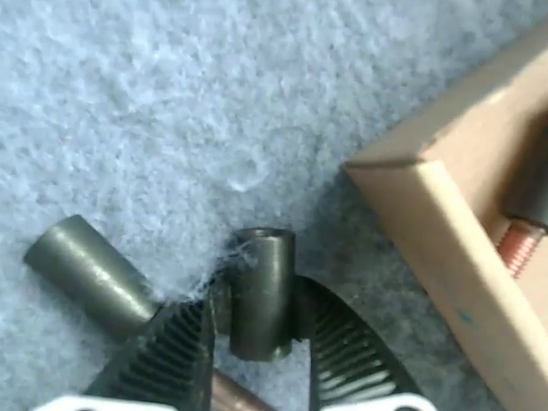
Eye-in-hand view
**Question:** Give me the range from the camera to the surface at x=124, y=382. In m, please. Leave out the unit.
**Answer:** 0.079

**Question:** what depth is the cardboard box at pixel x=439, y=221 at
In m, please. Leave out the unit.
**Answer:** 0.073

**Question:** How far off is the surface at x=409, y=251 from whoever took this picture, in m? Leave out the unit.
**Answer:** 0.109

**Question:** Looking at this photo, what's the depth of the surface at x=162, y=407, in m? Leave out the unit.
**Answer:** 0.071

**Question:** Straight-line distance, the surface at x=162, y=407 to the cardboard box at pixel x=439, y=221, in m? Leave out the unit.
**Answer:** 0.060

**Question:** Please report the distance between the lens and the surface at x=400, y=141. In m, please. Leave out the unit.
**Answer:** 0.089

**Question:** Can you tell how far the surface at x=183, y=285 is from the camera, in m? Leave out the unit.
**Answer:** 0.120

